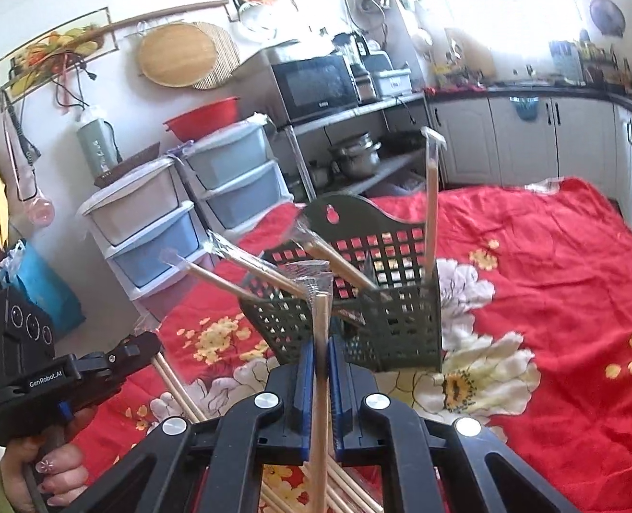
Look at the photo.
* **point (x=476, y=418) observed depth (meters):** 0.19
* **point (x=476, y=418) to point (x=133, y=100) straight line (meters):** 1.42
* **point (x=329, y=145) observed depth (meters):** 1.67
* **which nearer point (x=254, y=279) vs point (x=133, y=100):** point (x=254, y=279)
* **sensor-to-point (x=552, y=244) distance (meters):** 0.31
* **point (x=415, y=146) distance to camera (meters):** 1.70
